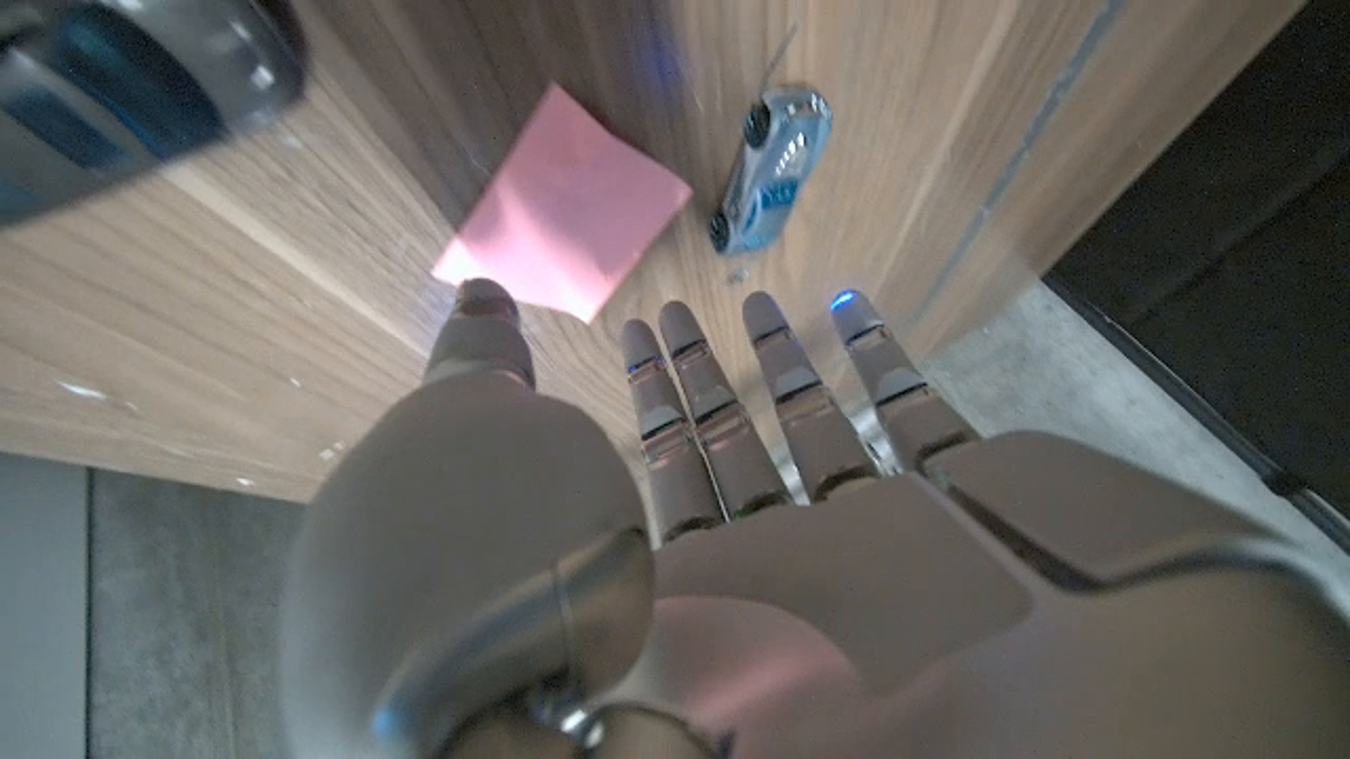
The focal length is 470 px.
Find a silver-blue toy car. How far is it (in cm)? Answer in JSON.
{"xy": [764, 163], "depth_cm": 18.4}
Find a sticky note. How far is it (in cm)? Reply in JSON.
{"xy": [564, 211], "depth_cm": 17.5}
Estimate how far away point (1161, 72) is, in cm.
31.9
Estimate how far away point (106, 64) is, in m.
0.083
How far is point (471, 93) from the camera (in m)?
0.129
